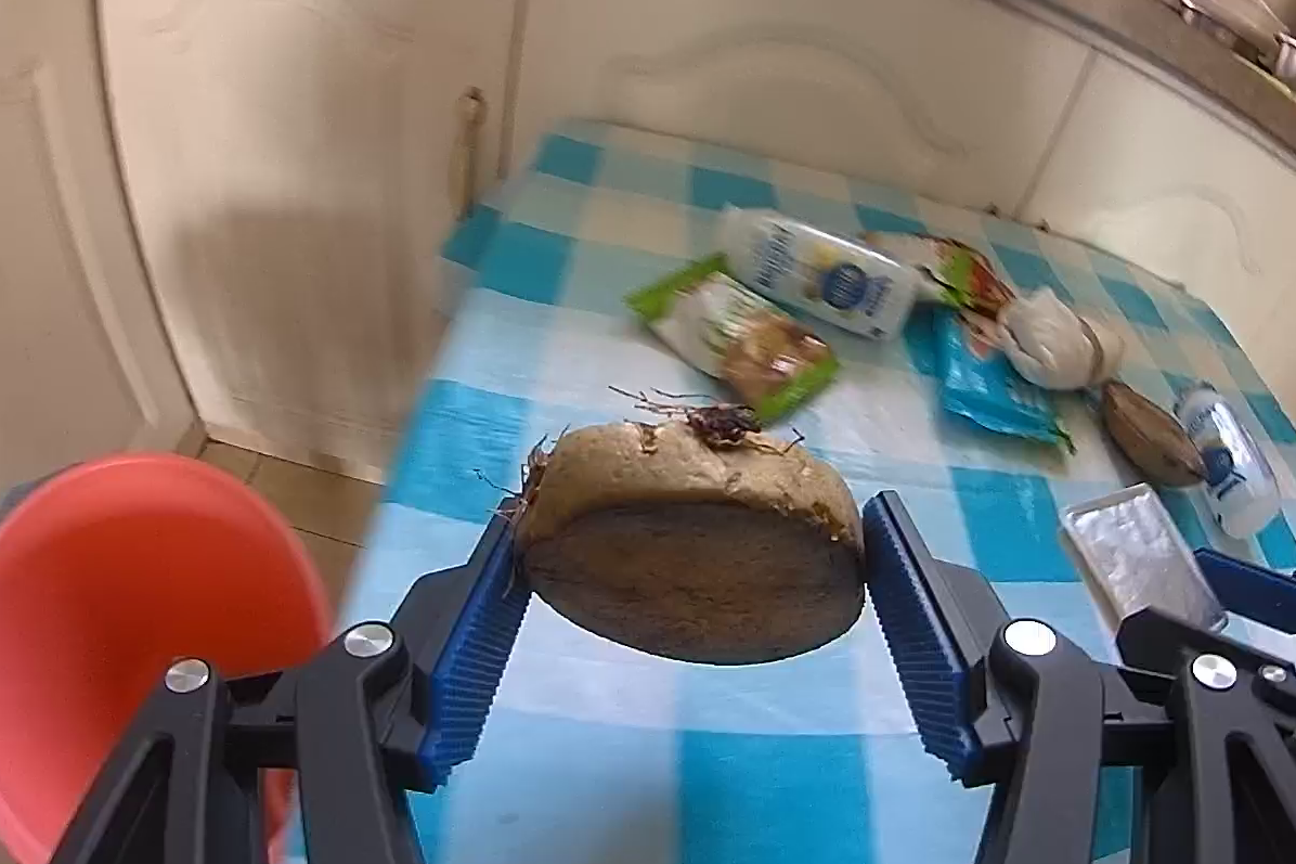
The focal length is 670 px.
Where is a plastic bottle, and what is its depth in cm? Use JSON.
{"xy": [808, 270], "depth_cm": 29.2}
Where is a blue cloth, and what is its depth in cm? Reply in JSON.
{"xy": [664, 847], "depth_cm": 13.0}
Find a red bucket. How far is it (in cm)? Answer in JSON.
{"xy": [177, 549], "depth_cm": 26.5}
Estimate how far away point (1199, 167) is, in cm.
44.7
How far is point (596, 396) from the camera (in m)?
0.246
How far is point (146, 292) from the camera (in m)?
0.543
